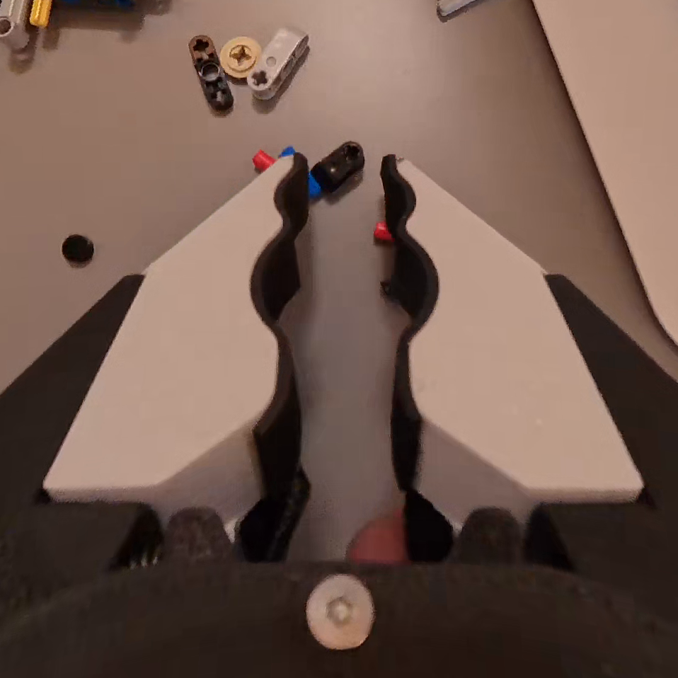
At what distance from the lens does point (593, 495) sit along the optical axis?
68mm

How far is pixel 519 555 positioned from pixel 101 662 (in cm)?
3.9

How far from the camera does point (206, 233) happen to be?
4.00 inches

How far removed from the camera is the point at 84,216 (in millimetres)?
163

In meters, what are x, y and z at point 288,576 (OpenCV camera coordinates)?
(-0.005, 0.020, 0.058)

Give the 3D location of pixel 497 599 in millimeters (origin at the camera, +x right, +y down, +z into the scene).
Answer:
(14, 22, 56)

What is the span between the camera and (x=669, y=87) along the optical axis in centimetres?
14.9

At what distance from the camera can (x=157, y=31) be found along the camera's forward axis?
0.159 metres

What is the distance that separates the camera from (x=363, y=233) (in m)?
0.160

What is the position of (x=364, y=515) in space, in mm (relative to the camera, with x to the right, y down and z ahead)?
(7, 43, 164)

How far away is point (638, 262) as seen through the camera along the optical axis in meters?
0.153

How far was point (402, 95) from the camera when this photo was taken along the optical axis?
15.7cm

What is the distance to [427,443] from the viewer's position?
0.244ft
